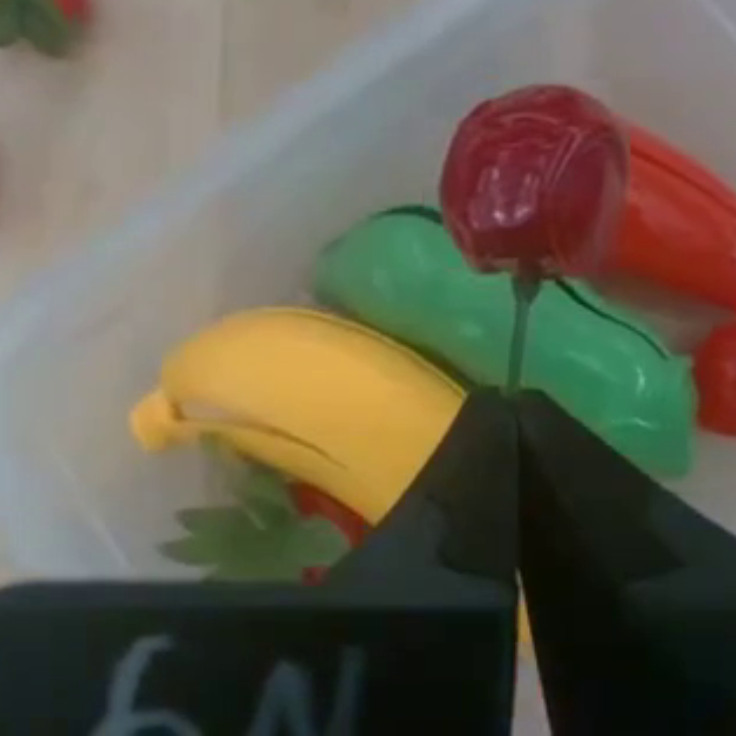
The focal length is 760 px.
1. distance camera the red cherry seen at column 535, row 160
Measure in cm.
Approximately 8.9 centimeters.
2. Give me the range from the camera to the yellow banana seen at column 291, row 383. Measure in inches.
Approximately 5.8 inches.
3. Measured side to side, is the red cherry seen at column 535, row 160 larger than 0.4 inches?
Yes.
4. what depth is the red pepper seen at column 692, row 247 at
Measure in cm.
Approximately 15.8 centimeters.
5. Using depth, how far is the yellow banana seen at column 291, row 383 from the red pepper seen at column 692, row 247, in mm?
Approximately 87 millimeters.
